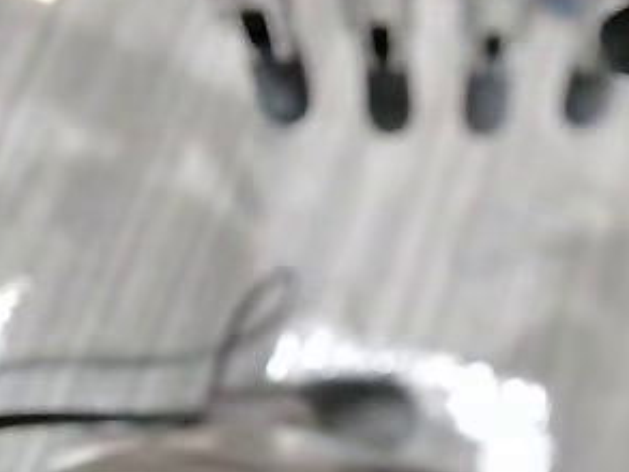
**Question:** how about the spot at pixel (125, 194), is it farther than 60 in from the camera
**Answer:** No

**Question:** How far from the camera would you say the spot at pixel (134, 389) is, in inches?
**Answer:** 24.6 in

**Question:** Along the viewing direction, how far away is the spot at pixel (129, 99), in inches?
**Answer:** 26.7 in

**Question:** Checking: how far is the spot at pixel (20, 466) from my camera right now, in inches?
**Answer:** 23.9 in

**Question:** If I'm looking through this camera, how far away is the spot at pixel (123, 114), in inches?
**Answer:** 26.6 in

